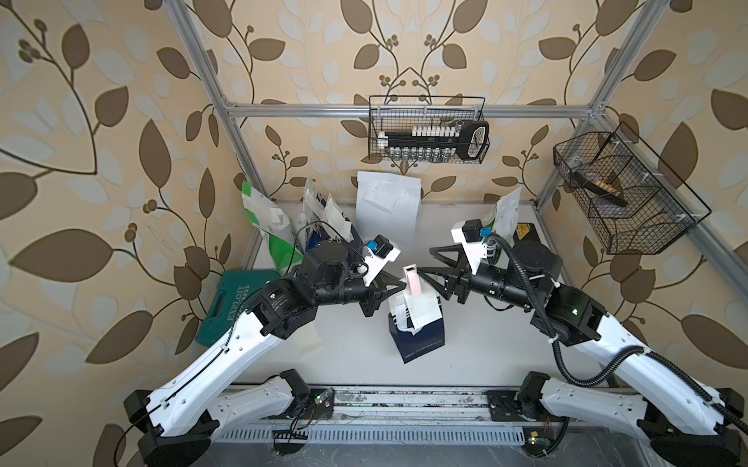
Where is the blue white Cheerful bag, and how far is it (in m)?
(314, 208), 0.917 m
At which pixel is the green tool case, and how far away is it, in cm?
(236, 287), 92.4 cm
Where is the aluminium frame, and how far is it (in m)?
(599, 113), 0.898 m
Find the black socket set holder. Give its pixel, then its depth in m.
(466, 139), 0.848 m
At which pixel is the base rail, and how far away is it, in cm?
(361, 414), 74.0 cm
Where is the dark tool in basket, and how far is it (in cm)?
(595, 181), 76.2 cm
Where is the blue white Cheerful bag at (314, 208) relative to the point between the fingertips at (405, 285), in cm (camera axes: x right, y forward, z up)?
-27.0, 31.3, 18.8
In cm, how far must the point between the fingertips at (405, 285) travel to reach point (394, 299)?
4.0
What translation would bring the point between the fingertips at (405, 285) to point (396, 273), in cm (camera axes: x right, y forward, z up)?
-2.0, -2.0, 2.9
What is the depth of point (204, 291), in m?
0.874
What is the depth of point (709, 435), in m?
0.379
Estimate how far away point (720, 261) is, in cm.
55.8
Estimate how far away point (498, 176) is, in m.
1.159
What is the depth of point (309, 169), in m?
1.139
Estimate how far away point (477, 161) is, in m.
0.909
